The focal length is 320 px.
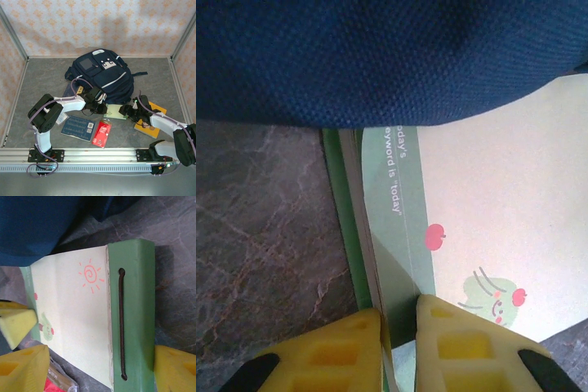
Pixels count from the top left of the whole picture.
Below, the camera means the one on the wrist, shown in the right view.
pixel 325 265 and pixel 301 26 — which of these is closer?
pixel 301 26

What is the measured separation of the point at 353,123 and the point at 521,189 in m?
0.057

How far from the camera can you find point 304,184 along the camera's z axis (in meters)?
0.081

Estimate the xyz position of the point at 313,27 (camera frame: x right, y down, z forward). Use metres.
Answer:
(-0.014, -0.030, 0.056)

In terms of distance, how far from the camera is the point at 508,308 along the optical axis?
0.345 ft

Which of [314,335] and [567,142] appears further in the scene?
[567,142]

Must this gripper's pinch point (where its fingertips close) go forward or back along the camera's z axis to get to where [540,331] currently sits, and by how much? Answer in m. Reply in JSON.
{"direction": "forward", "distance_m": 0.024}

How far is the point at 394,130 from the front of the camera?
0.248ft

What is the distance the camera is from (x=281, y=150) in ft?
0.254

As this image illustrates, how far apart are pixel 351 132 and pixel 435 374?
51mm

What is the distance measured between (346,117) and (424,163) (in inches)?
0.99

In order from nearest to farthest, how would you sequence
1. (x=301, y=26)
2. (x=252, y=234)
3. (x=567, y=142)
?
1. (x=301, y=26)
2. (x=252, y=234)
3. (x=567, y=142)

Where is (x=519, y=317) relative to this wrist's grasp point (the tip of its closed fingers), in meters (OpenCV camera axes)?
(0.042, 0.007, 0.015)

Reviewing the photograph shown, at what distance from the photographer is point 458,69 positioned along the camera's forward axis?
6.5 cm

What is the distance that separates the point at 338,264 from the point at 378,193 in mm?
26

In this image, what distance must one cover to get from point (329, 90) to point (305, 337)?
0.053 metres

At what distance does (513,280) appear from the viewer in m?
0.103

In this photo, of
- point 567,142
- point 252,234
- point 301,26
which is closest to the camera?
point 301,26

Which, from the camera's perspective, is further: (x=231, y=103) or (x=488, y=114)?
(x=488, y=114)

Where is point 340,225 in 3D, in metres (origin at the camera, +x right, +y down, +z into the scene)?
(-0.014, 0.008, 0.087)

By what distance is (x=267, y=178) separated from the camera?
7.7cm

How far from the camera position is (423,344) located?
0.067 metres

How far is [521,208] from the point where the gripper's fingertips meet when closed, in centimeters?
4.9

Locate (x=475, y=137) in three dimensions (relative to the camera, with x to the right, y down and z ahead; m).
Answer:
(0.023, -0.016, 0.086)

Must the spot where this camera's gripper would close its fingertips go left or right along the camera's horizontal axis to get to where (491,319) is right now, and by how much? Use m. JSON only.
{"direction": "right", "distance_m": 0.031}

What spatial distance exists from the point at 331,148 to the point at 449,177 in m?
0.031

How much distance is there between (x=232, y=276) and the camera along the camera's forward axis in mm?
76
